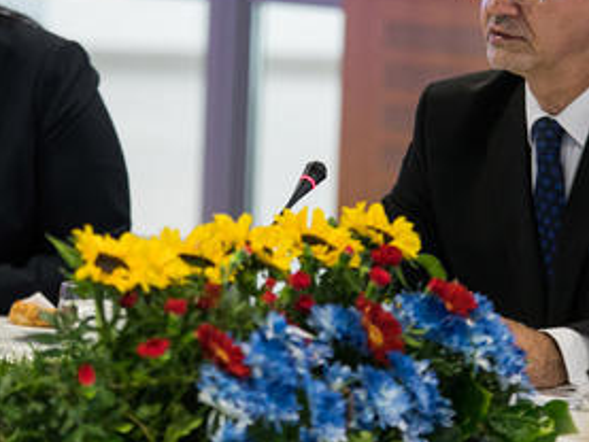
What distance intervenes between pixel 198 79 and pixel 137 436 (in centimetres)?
948

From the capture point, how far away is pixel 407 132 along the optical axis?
446 inches

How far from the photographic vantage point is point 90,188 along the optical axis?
23.2ft

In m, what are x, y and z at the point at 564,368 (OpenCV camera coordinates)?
(0.39, 0.21, 5.39)

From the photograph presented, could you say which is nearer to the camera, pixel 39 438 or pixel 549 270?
pixel 39 438

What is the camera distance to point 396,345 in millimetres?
4068

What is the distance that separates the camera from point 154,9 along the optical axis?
43.7ft

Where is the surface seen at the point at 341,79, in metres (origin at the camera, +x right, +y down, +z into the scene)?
(0.14, -0.43, 11.57)

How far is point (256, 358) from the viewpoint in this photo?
12.3 feet

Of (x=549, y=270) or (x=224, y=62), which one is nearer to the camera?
(x=549, y=270)

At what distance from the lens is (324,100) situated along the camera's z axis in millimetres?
12623

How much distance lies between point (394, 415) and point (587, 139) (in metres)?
2.25

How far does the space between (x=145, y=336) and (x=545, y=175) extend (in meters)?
2.50

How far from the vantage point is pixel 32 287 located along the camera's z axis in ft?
21.4

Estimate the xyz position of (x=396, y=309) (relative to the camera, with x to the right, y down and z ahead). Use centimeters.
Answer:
(12, 10, 428)

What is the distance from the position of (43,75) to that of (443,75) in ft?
13.7

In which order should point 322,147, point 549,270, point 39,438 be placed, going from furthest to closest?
point 322,147 → point 549,270 → point 39,438

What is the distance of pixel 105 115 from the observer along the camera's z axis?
7.24 m

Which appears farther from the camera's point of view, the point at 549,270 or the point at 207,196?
the point at 207,196

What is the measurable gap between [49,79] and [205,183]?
232 inches

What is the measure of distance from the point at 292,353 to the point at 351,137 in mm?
7693

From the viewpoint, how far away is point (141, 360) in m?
3.77

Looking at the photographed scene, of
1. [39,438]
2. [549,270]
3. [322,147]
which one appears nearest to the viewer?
[39,438]
